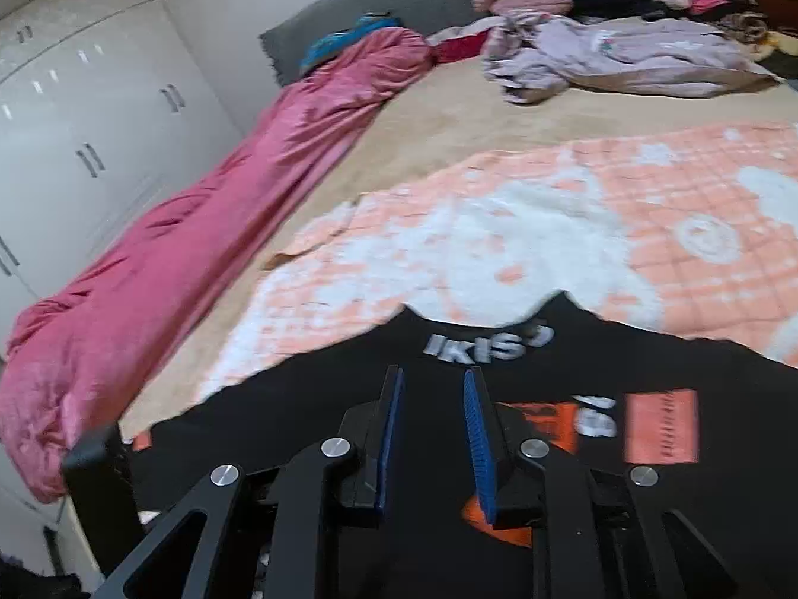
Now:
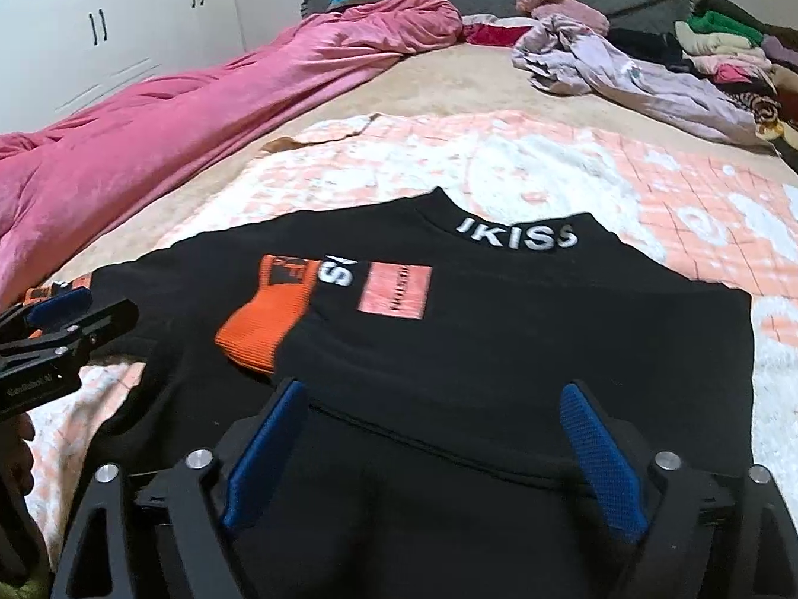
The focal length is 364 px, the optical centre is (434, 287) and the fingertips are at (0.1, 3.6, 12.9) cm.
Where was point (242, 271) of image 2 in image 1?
[261, 426]
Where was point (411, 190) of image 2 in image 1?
[390, 301]
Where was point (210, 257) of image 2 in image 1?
[236, 412]
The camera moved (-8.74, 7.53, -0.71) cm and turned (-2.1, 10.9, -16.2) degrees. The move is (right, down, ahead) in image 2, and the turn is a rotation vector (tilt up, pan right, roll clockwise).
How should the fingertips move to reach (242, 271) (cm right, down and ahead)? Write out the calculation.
In image 1: (261, 426)
Lens distortion: too large to triangulate
Depth by eye ≈ 26.2 cm
Right of the camera ≈ -15.4 cm
Down from the camera ≈ -1.3 cm
From the fingertips = (right, down, depth) - fingertips = (-15.4, -1.3, 26.2) - (0.1, 3.6, 12.9) = (-15.5, -4.9, 13.3) cm
Between the fingers? no
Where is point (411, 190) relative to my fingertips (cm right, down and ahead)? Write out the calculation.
In image 1: (390, 301)
Lens distortion: small
Without the rotation = (390, 301) rotated by (2.1, -10.9, 16.2) degrees = (318, 265)
Parallax in x = 318 - 411 = -93 px
Pixels from centre = 318 - 434 = -116 px
Depth = (focal length · move right - pixels from centre · move ahead) / parallax = (364 · (-8.74) - (-116) · (-0.71)) / (-93) = (-3181.36 - 82.36) / (-93) = -3263.72 / (-93) = 35.1 cm
Right of the camera ≈ -2.3 cm
Down from the camera ≈ -9.6 cm
From the fingertips = (right, down, depth) - fingertips = (-2.3, -9.6, 35.1) - (0.1, 3.6, 12.9) = (-2.4, -13.2, 22.2) cm
Between the fingers? no
